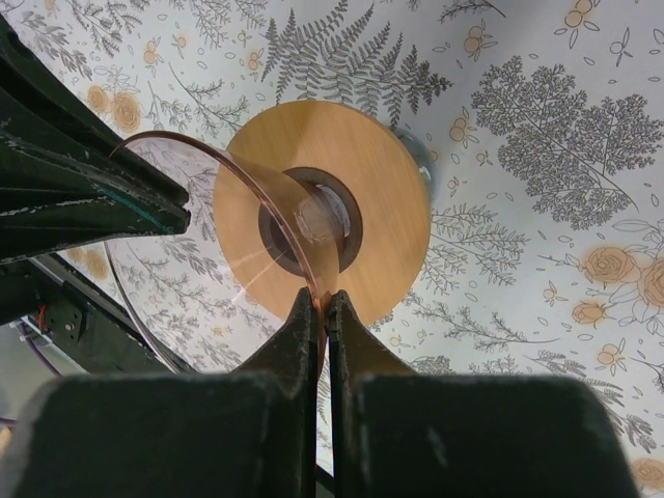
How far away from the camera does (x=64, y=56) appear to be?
1.402ft

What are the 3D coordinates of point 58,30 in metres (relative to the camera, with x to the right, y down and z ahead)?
(-0.283, -0.229, 0.420)

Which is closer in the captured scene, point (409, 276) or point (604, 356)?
point (409, 276)

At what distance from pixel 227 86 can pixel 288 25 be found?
7.8cm

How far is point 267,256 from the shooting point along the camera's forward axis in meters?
0.209

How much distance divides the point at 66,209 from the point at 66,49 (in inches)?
15.12

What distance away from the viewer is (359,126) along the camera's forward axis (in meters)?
0.184

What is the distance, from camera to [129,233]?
168 millimetres

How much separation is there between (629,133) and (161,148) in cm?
27.9

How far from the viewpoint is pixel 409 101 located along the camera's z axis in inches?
12.02

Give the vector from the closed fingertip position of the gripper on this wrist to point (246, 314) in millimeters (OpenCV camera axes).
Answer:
(-41, 15, 58)

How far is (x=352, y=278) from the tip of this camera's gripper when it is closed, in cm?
5.5

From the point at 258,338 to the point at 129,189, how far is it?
92 millimetres

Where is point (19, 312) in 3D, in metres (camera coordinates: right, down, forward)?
(-0.415, 0.083, 0.536)

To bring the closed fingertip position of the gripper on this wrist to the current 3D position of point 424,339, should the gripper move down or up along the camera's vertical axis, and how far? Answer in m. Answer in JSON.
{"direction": "down", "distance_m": 0.062}

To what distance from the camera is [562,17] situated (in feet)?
0.832

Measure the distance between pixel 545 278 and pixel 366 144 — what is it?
20.1cm

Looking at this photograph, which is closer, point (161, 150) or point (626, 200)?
point (161, 150)

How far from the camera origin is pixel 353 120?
185mm

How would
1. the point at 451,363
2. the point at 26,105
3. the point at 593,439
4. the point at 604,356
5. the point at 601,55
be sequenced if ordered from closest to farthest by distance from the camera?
the point at 593,439
the point at 26,105
the point at 601,55
the point at 604,356
the point at 451,363

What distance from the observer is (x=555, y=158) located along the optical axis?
0.914ft

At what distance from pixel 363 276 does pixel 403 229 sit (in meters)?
0.031

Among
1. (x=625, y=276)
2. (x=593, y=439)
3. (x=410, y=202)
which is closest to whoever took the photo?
(x=593, y=439)

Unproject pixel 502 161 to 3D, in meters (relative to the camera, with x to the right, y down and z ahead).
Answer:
(0.124, -0.064, 0.292)

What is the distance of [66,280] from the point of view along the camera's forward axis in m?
0.542

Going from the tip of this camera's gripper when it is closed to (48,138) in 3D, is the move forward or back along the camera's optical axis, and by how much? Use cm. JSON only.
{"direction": "back", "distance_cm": 2.3}
